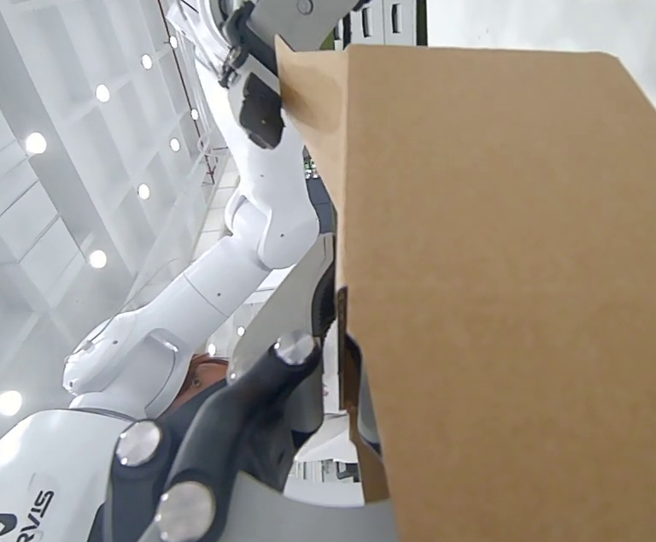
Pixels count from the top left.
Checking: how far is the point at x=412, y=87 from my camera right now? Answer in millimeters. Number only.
90
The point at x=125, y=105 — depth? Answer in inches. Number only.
231
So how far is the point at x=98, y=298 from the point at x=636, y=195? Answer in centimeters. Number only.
607
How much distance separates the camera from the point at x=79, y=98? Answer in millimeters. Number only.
5039
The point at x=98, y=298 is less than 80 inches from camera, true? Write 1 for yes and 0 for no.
0
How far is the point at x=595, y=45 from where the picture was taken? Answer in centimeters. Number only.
21
